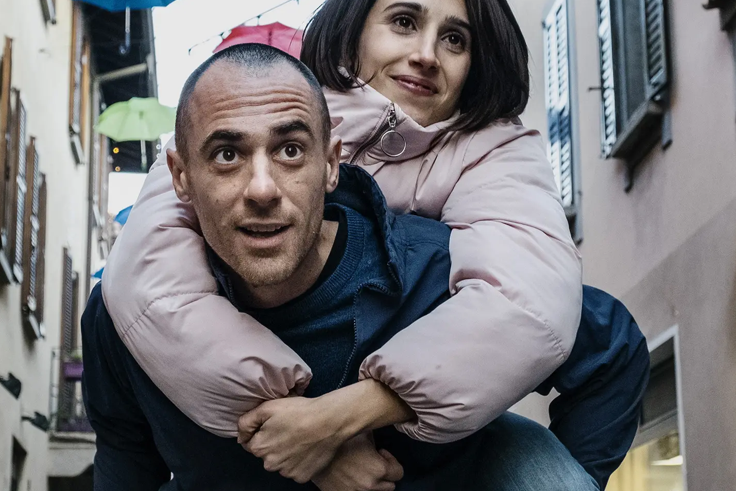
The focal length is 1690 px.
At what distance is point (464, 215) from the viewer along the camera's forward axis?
248 centimetres

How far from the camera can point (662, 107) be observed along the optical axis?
10.9 m

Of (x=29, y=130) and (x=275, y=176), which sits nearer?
(x=275, y=176)

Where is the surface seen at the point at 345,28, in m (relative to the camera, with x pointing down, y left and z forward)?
(-0.38, 0.04, 2.93)

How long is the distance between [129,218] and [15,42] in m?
12.4

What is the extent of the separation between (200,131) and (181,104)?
0.06m

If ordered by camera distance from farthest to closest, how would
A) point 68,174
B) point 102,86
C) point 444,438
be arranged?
point 102,86 → point 68,174 → point 444,438

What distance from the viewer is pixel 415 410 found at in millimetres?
2189

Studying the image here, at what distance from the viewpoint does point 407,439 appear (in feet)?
7.70

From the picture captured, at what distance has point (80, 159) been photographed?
853 inches

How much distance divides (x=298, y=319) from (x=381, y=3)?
29.8 inches

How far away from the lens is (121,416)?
255cm

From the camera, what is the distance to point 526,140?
2.68 m

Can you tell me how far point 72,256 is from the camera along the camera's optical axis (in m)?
21.3

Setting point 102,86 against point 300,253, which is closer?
point 300,253

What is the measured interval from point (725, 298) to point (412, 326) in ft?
24.0

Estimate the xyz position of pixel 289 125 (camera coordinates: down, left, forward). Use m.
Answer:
(-0.16, 0.11, 2.25)

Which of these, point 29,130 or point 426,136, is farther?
point 29,130

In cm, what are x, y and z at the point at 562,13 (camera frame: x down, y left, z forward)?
(-198, -166, 1440)

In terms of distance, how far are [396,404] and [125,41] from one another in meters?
20.9

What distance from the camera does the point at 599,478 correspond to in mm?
2518

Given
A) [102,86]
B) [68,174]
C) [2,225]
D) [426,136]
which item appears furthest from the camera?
[102,86]

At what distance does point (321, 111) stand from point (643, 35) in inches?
380
